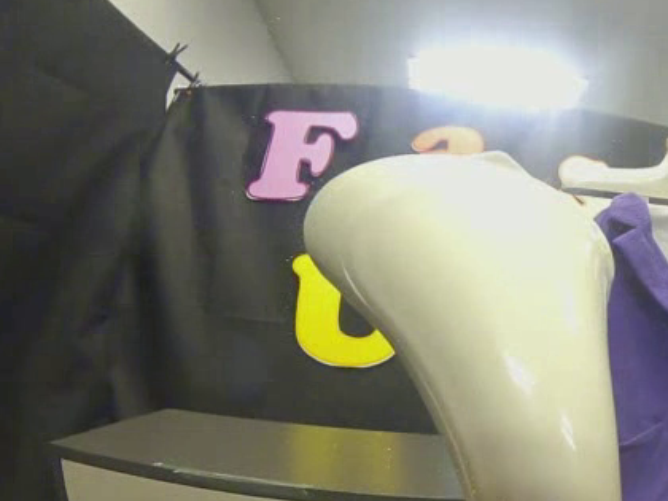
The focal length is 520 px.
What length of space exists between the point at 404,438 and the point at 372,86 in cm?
116.3

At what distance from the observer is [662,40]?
84.65 inches

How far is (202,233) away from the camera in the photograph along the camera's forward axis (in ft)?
4.266

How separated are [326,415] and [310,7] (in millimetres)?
2268

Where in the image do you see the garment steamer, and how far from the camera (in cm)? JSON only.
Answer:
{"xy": [516, 407], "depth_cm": 9.1}

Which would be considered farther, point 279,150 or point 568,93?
point 568,93

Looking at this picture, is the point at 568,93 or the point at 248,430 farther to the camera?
the point at 568,93

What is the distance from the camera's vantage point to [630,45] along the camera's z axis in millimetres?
2273

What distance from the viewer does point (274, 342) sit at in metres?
1.219

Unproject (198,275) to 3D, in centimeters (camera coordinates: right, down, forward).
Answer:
(-34.0, 5.2, 126.5)

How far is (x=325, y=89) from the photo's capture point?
1.469 meters

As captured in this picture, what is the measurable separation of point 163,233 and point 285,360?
1.599ft

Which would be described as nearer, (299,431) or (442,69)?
(299,431)

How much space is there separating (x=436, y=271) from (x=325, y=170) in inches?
50.76

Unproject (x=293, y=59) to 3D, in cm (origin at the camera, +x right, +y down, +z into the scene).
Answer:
(-35.8, -129.5, 296.6)

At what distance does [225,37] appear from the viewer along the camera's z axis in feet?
6.844

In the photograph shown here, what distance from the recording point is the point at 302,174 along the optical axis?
1367 mm

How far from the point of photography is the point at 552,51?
8.281 ft
